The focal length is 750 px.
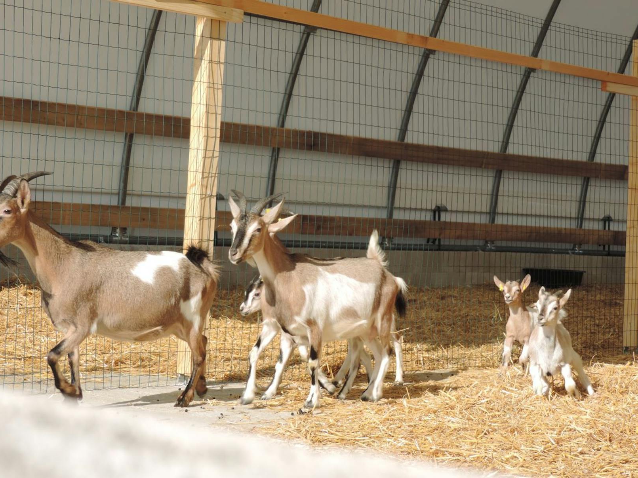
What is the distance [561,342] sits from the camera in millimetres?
6465

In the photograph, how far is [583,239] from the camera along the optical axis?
12.6 m

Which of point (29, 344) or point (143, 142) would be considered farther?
point (143, 142)

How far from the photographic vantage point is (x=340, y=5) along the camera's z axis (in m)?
11.1

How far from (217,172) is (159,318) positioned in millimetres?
1512

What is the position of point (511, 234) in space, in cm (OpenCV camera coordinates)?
(319, -8, 1241)

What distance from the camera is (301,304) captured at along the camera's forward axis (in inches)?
243

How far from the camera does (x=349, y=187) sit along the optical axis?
11774mm

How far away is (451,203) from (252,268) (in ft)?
12.0

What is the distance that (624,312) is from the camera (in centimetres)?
939

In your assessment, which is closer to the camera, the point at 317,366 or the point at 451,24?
the point at 317,366

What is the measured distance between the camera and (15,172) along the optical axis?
30.5 ft

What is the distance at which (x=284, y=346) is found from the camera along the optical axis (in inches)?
257

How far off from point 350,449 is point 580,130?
1065 centimetres

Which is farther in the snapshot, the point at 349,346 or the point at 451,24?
the point at 451,24

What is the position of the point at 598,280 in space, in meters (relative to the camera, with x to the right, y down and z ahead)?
(5.37, 0.80, 14.39)

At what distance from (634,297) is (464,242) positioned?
4047mm

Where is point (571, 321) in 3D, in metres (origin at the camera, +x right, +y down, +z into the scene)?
(3.64, 1.20, 10.81)

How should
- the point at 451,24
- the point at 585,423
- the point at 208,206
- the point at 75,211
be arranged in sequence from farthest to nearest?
the point at 451,24
the point at 75,211
the point at 208,206
the point at 585,423

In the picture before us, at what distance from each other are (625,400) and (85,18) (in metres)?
5.92

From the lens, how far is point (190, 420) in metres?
5.32

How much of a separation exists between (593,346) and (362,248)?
389 cm

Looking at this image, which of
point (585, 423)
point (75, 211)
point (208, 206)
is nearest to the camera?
point (585, 423)
